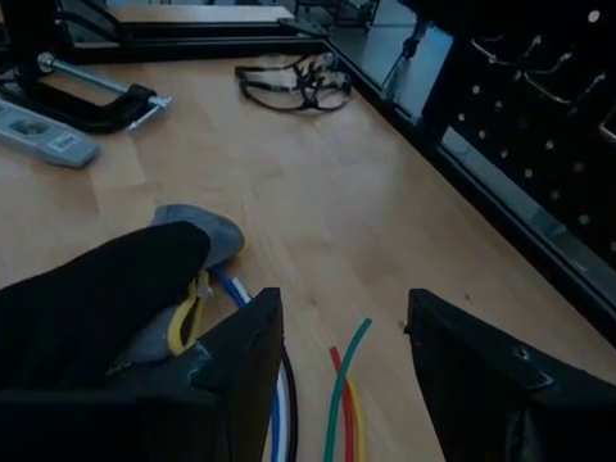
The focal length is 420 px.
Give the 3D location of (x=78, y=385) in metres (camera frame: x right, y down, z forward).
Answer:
(-0.121, 0.082, 0.219)

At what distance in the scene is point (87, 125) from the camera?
402mm

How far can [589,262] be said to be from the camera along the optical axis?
0.366 metres

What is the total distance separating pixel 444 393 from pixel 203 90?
486 mm

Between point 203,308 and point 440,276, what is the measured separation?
0.200m

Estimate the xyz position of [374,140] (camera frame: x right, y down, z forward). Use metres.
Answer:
(0.077, -0.106, 0.493)

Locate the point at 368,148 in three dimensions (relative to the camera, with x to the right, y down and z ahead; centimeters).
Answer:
(6.9, -9.4, 48.0)

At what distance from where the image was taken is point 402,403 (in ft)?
0.900

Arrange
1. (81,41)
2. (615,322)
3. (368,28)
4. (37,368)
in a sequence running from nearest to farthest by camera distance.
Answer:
(37,368)
(615,322)
(81,41)
(368,28)

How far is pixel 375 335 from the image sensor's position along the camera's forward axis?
1.006 feet

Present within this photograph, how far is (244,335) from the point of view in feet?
0.254

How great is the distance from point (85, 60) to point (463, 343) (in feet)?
1.809

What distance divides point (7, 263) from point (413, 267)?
1.022 feet

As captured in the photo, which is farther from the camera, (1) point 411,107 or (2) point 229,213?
(1) point 411,107

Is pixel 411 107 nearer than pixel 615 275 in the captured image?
No

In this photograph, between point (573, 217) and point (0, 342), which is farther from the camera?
point (573, 217)

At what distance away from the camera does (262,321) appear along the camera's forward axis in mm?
85

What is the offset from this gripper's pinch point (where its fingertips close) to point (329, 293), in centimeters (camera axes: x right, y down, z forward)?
(0.7, 2.9, 21.7)

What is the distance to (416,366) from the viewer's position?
100 mm

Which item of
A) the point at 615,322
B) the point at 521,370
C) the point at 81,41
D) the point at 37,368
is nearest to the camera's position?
the point at 521,370

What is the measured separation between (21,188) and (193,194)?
138 mm

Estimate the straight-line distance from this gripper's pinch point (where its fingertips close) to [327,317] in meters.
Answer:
0.206

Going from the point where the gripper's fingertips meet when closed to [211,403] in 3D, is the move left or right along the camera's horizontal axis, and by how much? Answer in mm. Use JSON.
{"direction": "left", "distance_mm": 23}

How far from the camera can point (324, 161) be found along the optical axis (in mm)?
446

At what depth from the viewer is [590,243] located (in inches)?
14.12

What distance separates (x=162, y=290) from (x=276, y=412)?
0.101 meters

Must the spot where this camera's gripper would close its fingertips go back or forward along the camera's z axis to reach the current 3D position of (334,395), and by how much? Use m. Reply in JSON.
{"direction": "forward", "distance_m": 0.159}
